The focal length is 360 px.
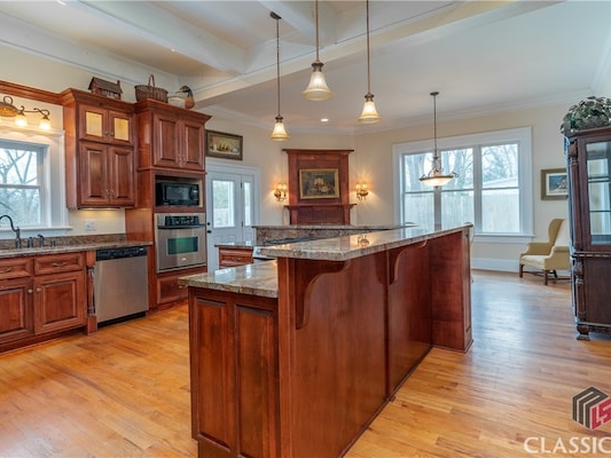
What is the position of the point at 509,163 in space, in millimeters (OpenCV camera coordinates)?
(3648, -1180, 6539)

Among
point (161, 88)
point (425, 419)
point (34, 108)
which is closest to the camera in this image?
point (425, 419)

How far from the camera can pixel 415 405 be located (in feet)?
7.23

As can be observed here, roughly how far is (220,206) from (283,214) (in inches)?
65.7

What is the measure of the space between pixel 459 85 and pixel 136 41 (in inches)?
173

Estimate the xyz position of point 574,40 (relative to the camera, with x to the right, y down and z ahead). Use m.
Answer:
(3.02, -2.11, 4.11)

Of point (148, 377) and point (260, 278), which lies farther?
point (148, 377)

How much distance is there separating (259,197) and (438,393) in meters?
5.24

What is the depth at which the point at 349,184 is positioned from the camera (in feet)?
26.2

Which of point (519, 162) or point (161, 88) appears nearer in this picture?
point (161, 88)

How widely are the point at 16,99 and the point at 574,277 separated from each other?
18.6 feet

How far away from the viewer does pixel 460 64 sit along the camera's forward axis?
4.67 metres

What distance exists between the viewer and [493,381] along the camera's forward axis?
2490mm

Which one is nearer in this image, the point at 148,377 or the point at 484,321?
the point at 148,377

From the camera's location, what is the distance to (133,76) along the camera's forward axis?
4.57 metres

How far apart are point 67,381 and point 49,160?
8.17ft

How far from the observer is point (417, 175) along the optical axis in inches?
294

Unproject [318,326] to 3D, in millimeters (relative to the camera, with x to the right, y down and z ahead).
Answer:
(54, 426, 1572)

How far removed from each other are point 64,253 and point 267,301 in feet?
9.67

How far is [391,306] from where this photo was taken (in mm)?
2289

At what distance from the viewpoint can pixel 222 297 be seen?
1.60 metres

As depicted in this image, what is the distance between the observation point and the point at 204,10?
353 cm

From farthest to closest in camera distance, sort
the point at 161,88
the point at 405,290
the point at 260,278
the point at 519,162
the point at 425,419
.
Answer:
the point at 519,162 → the point at 161,88 → the point at 405,290 → the point at 425,419 → the point at 260,278
